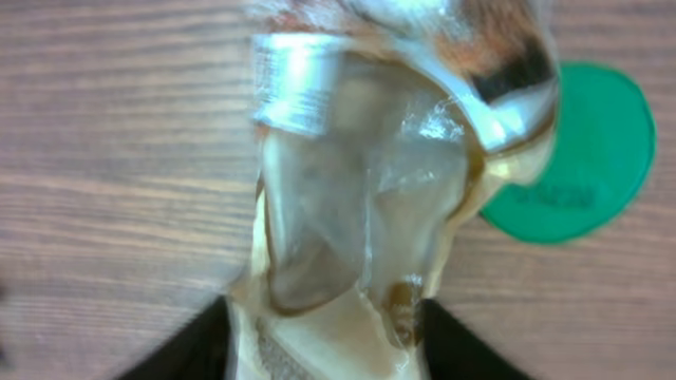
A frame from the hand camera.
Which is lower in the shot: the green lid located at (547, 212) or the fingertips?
the fingertips
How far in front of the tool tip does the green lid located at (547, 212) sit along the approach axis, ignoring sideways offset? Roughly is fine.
roughly 4 centimetres
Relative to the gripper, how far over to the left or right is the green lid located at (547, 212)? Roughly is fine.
right by 8 centimetres
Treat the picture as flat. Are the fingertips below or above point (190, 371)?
above
